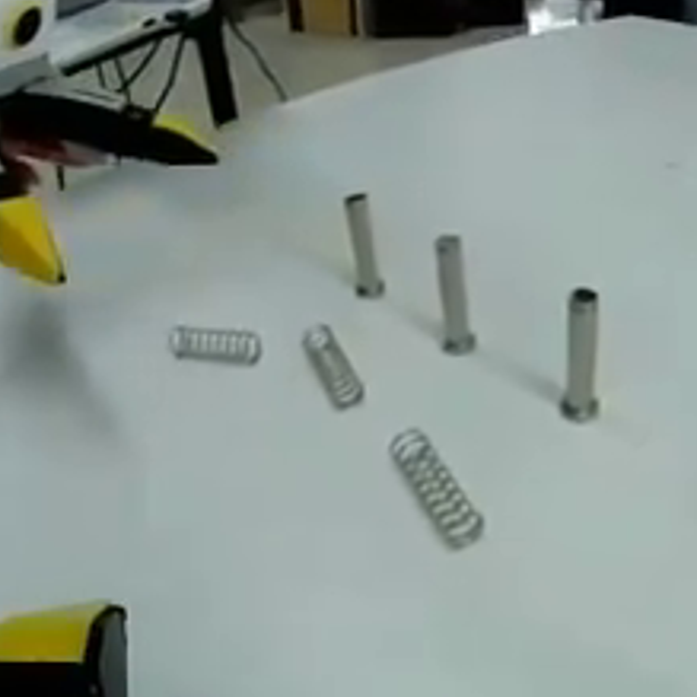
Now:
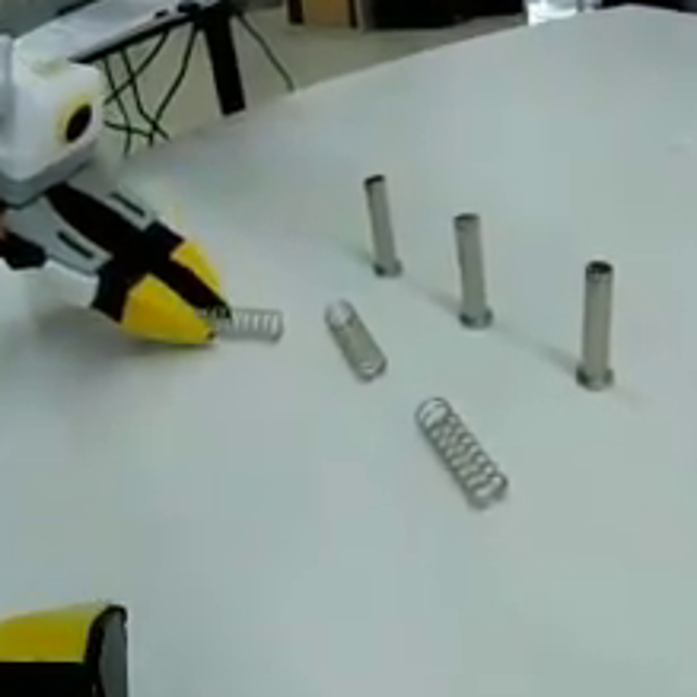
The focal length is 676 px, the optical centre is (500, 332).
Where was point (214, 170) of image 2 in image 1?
[200, 184]
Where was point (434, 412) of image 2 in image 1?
[410, 445]
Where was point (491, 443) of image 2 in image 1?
[468, 481]
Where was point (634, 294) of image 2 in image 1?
[621, 319]
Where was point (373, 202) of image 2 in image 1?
[355, 220]
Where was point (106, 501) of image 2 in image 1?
[76, 528]
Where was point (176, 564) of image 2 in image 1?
[143, 598]
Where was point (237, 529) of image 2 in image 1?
[205, 563]
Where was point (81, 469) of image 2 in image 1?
[52, 494]
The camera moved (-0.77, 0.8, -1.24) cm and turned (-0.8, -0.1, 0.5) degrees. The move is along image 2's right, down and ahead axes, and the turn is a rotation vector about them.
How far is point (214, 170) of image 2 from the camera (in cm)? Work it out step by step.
Same point in image 1: (200, 184)
Lens distortion: too large to triangulate
Depth ≈ 54.9 cm
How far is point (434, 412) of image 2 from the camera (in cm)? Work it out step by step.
Same point in image 1: (410, 445)
Lens distortion: small
Corrected for the turn = (410, 445) rotated by (0.8, 0.1, -0.5) degrees = (412, 436)
Shift in y = 436 - 412 = 24 px
Pixels from centre = 436 - 332 = 104 px
Depth = (focal length × move down - pixels from centre × move ahead) / shift = (676 × 0.8 - 104 × (-1.24)) / 24 = (540.8 - (-128.96)) / 24 = 669.76 / 24 = 27.9 cm
